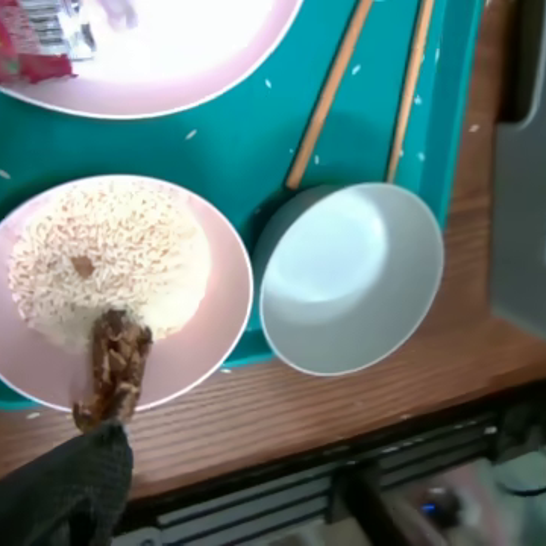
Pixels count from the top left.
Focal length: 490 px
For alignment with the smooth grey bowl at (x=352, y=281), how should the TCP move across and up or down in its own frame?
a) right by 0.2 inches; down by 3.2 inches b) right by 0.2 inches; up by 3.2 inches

a) right by 0.2 inches; down by 3.2 inches

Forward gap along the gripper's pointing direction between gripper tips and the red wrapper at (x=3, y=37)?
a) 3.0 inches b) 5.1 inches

b) 5.1 inches

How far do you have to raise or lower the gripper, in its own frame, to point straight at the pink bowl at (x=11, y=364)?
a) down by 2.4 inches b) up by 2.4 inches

a) down by 2.4 inches

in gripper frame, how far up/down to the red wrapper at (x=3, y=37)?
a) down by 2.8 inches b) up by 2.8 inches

b) up by 2.8 inches

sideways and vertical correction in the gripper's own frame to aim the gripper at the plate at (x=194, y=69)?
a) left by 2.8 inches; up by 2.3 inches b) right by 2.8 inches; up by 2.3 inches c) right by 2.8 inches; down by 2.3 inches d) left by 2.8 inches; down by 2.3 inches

a) left by 2.8 inches; up by 2.3 inches

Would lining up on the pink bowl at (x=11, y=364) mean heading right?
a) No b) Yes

a) No

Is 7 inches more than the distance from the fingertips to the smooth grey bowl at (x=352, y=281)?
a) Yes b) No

b) No

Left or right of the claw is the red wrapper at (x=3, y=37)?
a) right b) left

b) left

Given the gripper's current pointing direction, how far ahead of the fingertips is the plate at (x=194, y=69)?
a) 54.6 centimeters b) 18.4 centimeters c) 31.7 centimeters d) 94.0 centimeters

b) 18.4 centimeters

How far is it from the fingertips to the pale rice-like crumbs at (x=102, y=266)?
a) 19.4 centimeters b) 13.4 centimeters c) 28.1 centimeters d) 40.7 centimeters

a) 19.4 centimeters

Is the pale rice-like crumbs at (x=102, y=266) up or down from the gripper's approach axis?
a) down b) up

a) down

